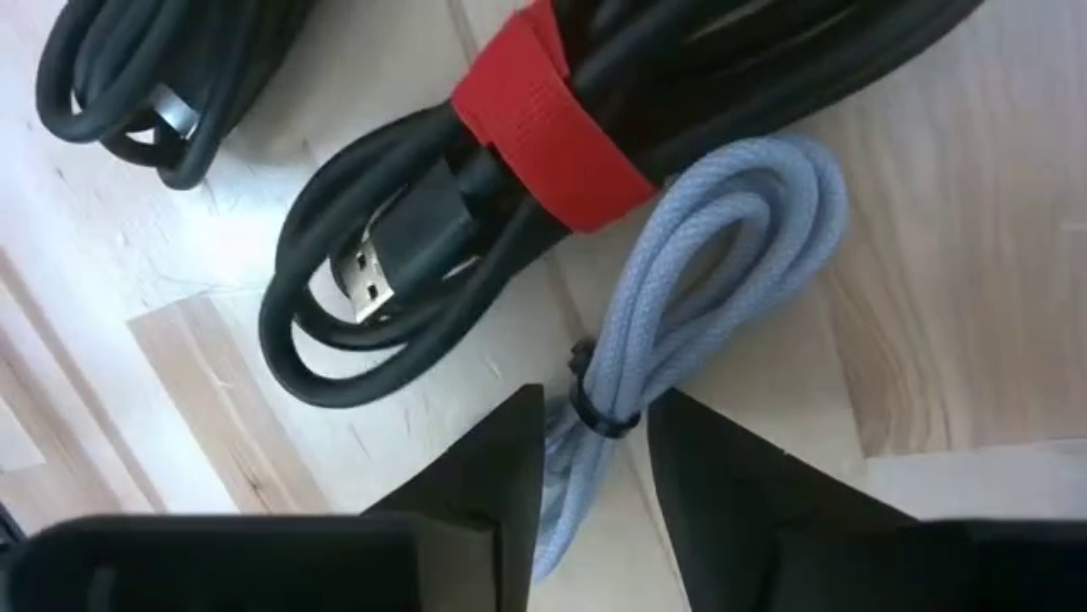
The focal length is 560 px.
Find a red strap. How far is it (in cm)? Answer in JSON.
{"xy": [552, 126], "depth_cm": 8.0}
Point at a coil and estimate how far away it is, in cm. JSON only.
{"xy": [433, 230], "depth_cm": 9.3}
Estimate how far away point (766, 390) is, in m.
0.11
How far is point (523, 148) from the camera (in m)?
0.08
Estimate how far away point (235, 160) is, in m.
0.12
